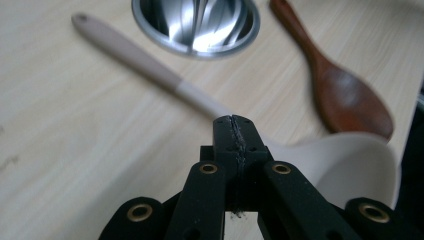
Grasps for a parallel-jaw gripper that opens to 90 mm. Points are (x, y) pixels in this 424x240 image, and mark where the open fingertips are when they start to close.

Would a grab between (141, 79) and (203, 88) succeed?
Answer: No

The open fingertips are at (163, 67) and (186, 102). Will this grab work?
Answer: No

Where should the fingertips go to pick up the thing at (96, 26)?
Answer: [[160, 104], [181, 62]]

